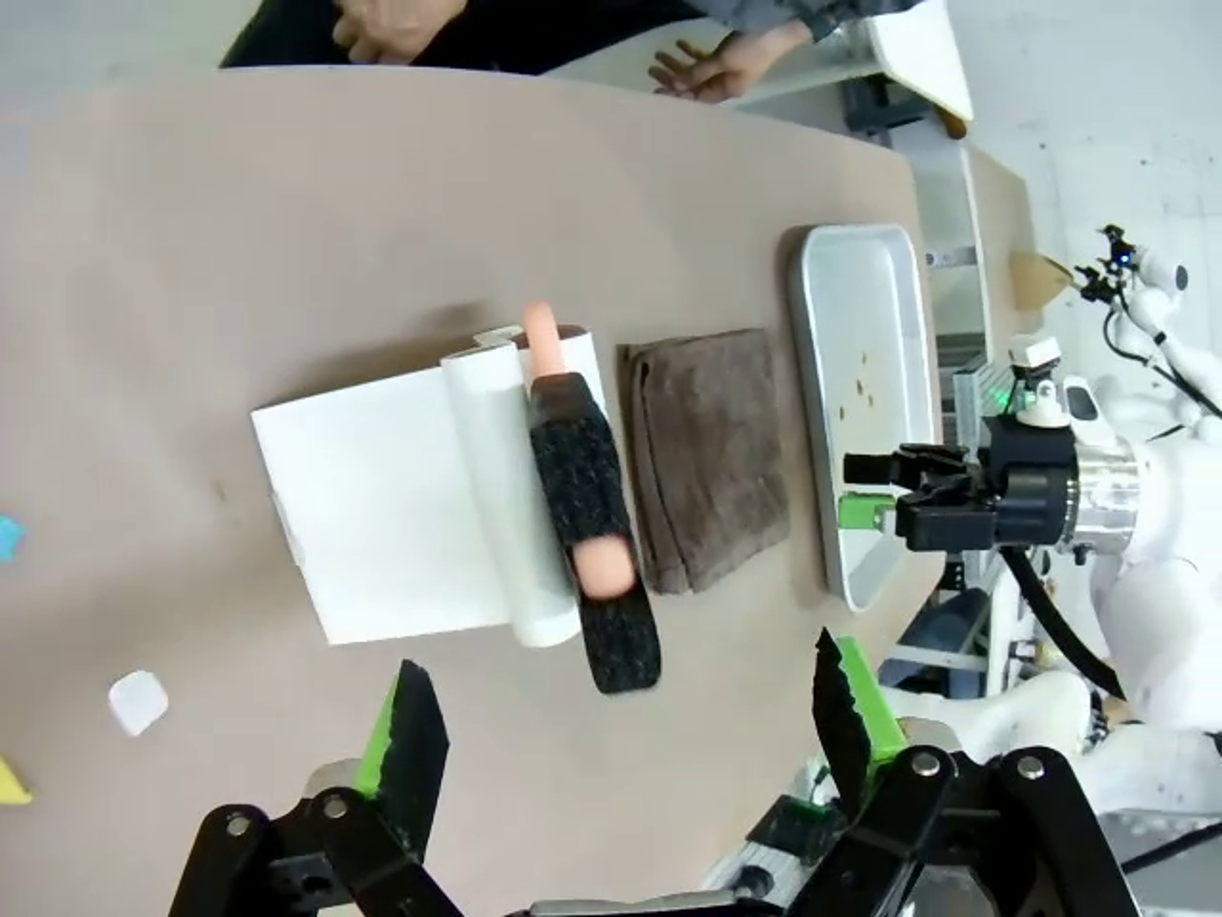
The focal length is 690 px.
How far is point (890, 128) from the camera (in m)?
3.317
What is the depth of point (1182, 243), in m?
2.441
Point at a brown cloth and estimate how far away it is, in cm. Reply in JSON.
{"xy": [697, 402], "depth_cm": 44.9}
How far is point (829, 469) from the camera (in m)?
0.593
